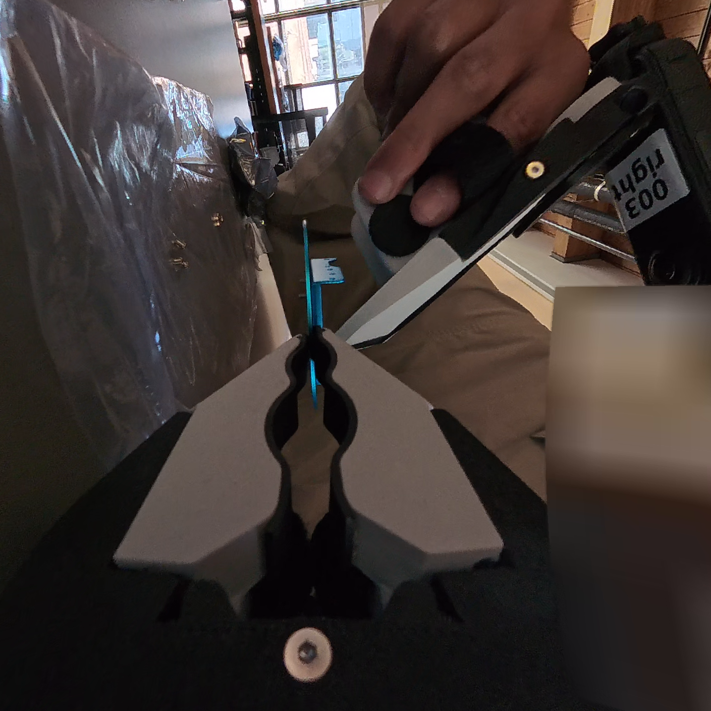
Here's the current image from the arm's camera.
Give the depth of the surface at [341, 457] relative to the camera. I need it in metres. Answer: 0.083 metres.
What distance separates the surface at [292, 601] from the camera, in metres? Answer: 0.166 metres.
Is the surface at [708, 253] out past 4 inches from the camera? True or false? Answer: True.
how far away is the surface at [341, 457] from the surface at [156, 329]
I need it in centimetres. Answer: 9.9 centimetres.
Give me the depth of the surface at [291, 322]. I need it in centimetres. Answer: 50.8 centimetres.
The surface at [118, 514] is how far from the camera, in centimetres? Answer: 6.6 centimetres.
